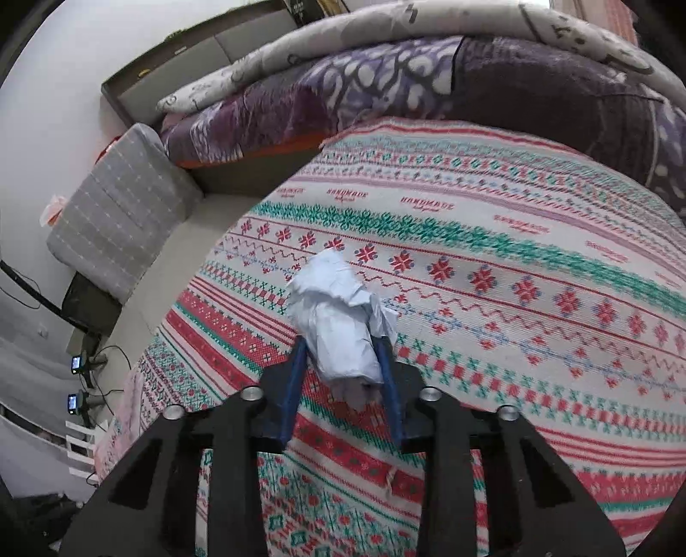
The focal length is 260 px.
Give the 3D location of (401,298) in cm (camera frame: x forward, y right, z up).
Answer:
(16.4, 3.7, -1.1)

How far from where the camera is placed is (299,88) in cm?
36.0

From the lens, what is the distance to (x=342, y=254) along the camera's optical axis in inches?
7.96

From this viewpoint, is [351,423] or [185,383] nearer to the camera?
[351,423]

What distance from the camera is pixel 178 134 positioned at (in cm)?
74.3

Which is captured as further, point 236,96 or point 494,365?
point 236,96

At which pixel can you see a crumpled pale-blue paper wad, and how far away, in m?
[339, 317], 0.116 m

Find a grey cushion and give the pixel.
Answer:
(116, 214)

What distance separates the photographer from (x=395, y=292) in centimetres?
16.7

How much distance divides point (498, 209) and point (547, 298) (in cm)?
7.3

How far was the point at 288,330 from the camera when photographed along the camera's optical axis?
0.599 ft

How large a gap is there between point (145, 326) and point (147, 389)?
0.74 m

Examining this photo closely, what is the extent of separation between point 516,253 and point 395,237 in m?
0.09

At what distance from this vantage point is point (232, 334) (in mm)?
201

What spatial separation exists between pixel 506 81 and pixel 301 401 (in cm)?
36.2

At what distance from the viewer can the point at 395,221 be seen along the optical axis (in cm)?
18.7

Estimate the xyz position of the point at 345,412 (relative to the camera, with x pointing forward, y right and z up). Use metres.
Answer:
(0.138, 0.001, -0.076)

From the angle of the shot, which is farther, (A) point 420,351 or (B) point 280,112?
(B) point 280,112

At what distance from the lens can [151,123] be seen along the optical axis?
0.94 m
